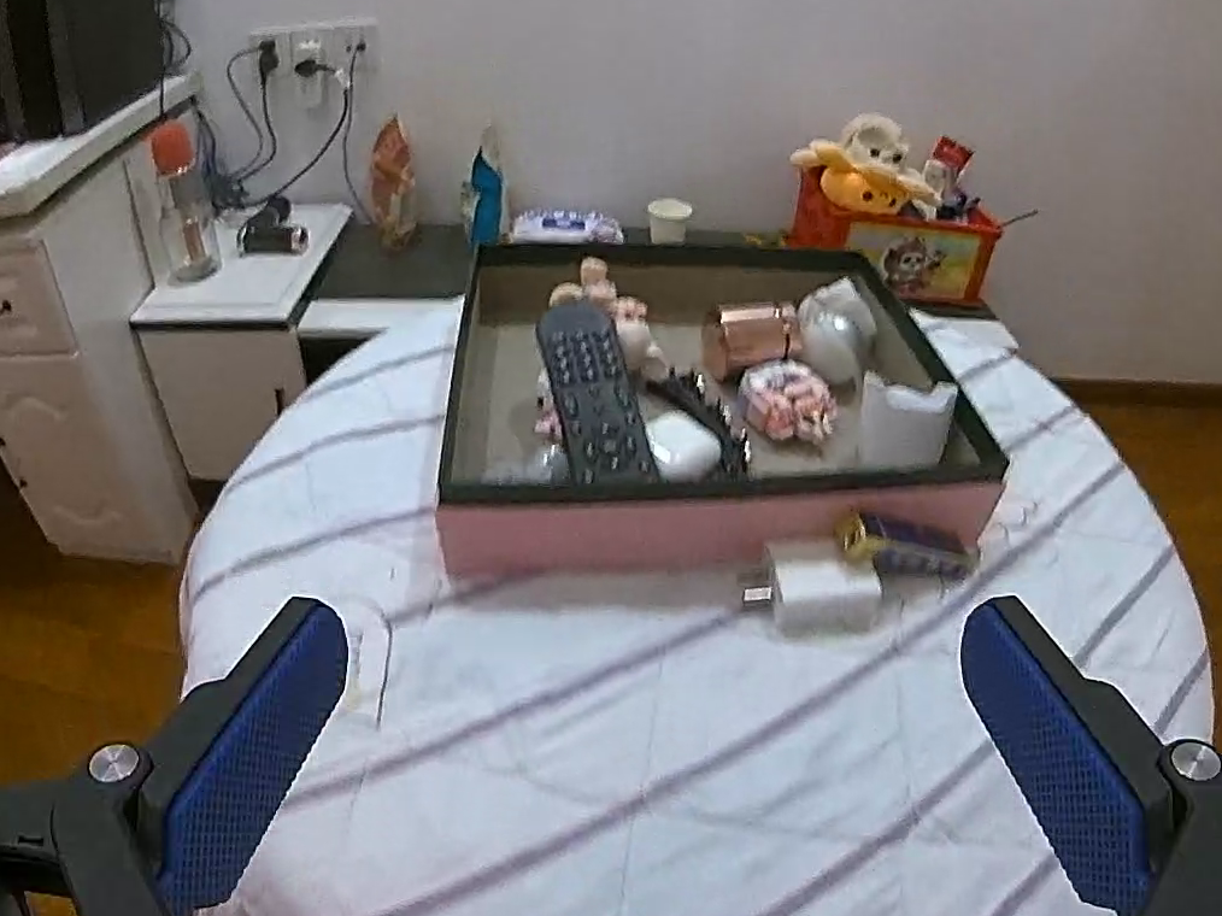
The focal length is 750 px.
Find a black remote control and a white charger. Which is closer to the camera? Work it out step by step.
Black remote control: at (594, 398), depth ≈ 39.8 cm
White charger: at (816, 588), depth ≈ 33.0 cm
Depths: 33.0 < 39.8
Closer: white charger
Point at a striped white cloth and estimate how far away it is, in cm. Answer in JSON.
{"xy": [615, 861], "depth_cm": 23.6}
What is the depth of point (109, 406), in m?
0.93
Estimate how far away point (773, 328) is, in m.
0.46
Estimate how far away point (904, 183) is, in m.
1.09
